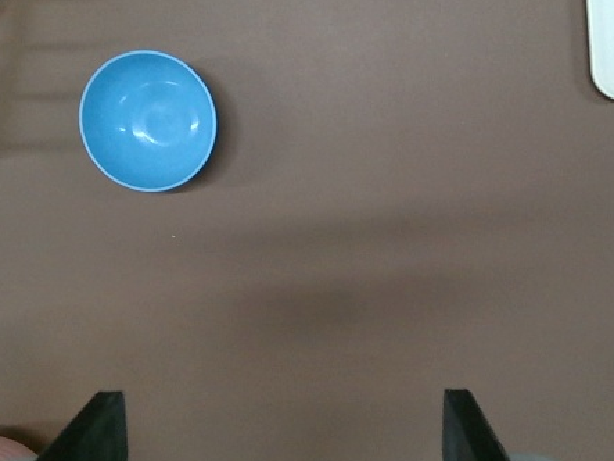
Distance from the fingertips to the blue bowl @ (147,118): 0.447 meters.
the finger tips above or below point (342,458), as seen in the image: Above.
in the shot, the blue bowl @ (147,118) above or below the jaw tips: Above.
